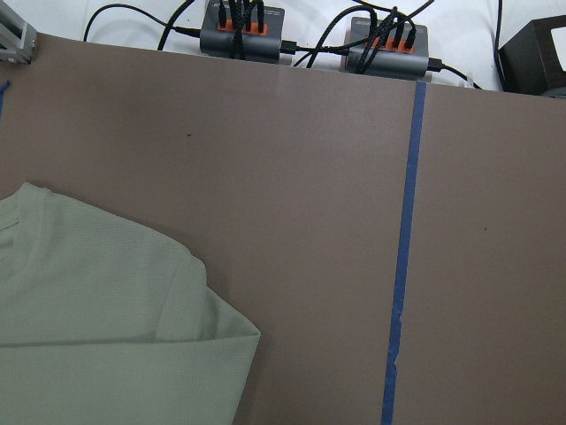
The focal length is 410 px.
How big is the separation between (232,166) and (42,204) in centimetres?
17.8

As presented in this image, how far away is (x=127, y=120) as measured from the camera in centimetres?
39.1

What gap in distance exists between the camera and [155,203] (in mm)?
384

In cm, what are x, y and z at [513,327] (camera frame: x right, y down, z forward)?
(21.2, 10.7, 37.7)

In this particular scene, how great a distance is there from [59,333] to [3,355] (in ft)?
0.170

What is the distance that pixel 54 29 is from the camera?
495 mm

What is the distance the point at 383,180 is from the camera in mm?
389

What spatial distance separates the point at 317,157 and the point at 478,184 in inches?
6.13

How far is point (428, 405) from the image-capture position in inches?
14.52

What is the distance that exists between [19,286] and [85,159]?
0.130m

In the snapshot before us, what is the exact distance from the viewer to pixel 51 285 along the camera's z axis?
37.4 centimetres

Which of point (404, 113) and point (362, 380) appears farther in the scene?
point (404, 113)

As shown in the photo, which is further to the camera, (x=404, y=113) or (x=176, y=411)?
(x=404, y=113)

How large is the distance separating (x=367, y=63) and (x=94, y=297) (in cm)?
35.7

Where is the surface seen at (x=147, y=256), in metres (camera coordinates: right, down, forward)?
(-0.127, 0.042, 0.379)

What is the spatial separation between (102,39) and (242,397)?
1.436 feet

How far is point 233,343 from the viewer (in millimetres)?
369

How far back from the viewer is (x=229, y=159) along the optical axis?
389 millimetres

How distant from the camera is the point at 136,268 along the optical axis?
377 mm

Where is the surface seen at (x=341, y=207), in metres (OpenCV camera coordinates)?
(0.055, -0.003, 0.386)
